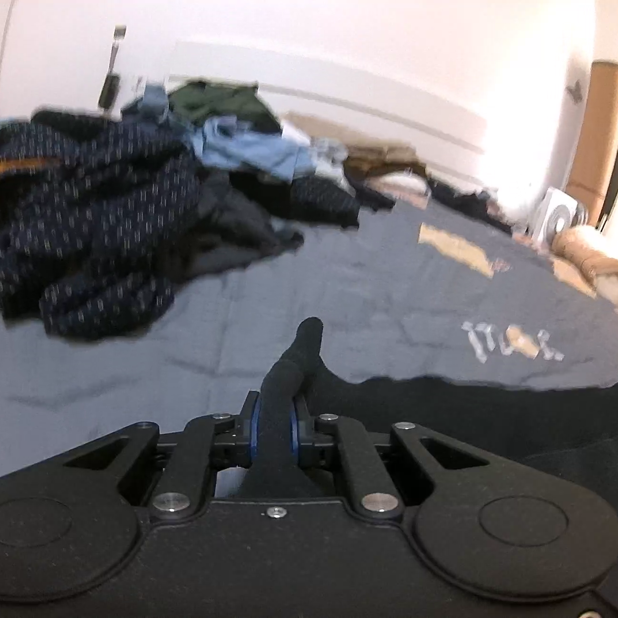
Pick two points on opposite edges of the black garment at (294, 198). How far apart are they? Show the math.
Actual span ≈ 7.4 cm
Endpoints: (291, 219), (297, 178)
Span in pixels = √((297 - 291)² + (219 - 178)²) = 41 px
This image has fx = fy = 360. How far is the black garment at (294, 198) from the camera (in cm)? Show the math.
Distance = focal length × actual span / span in pixels = 360 × 7.4 / 41 = 65.0 cm
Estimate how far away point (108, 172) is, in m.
0.257
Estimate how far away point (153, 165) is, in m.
0.300
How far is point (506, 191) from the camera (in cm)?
159.5
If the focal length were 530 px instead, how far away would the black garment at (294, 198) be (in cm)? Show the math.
Distance = focal length × actual span / span in pixels = 530 × 7.4 / 41 = 95.7 cm
